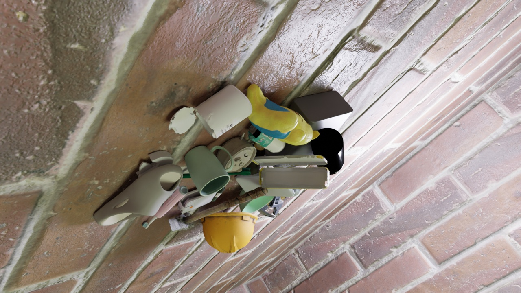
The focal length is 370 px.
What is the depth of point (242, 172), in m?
0.952
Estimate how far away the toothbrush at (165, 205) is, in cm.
105.0
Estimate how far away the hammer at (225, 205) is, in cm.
114.7
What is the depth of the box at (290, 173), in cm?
102.7
